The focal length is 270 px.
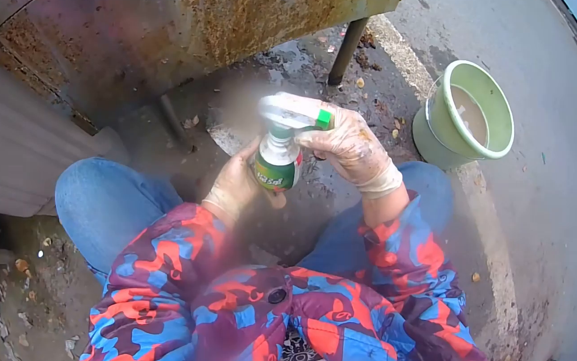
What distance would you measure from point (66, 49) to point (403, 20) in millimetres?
1373

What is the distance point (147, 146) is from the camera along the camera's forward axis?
819 mm

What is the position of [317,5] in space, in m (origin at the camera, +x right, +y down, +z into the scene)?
(0.067, -0.320, 0.429)

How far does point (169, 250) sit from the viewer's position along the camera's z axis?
0.335 m

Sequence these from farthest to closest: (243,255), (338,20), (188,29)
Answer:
(243,255)
(338,20)
(188,29)

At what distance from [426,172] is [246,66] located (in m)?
0.761

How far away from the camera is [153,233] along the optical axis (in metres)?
0.353

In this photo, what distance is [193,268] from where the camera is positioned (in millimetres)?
350

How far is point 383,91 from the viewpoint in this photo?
0.989 metres

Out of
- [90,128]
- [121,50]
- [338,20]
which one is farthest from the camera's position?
[338,20]

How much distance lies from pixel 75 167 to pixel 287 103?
0.321 metres

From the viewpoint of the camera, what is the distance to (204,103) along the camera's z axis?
916mm

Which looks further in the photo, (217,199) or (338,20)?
(338,20)

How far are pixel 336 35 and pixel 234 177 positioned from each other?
0.913 metres

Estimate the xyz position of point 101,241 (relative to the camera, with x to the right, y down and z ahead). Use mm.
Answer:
(-267, 92, 321)

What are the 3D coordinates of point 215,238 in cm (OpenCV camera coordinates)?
(-10.3, 8.4, 37.5)

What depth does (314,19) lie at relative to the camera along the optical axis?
0.471 m

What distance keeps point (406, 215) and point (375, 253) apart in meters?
0.068

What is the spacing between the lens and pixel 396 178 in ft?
1.022

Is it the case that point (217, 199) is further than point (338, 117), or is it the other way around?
point (217, 199)

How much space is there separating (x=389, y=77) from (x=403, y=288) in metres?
0.913

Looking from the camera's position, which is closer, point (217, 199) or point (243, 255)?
point (217, 199)

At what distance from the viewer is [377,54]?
1.019 metres
